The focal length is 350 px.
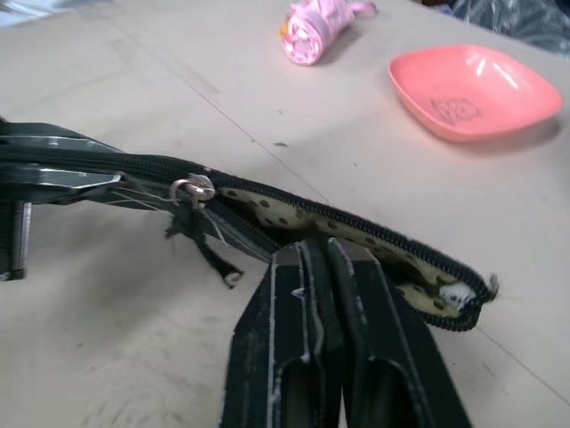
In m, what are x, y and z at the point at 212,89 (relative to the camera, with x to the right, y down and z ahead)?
(-0.076, -0.142, 0.386)

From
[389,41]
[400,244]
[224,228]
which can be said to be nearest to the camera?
[400,244]

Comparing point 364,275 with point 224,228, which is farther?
point 224,228

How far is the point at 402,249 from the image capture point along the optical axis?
100mm

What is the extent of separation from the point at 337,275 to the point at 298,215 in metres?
0.041

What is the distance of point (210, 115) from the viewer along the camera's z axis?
35.5 centimetres

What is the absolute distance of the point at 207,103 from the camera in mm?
369

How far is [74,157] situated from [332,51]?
0.384 metres

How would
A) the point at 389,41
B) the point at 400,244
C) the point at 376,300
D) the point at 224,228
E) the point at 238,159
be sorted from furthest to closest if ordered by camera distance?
1. the point at 389,41
2. the point at 238,159
3. the point at 224,228
4. the point at 400,244
5. the point at 376,300

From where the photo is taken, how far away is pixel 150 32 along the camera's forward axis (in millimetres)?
477

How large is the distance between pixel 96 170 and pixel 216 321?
0.126 m

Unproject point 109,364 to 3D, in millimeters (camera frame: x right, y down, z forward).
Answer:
(-100, 86, 204)

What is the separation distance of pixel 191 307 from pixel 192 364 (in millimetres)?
36

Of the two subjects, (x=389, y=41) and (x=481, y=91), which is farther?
(x=389, y=41)

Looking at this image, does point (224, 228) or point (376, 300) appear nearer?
point (376, 300)

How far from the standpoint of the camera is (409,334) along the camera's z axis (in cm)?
6.2

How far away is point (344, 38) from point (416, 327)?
0.471 meters

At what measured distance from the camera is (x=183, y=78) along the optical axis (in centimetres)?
40.2

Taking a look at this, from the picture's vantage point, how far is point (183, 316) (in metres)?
0.222

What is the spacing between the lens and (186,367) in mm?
203

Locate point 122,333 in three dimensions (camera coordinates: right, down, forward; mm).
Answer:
(-98, 71, 215)

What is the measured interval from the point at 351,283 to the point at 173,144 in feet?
0.968

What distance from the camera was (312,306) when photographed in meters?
0.065
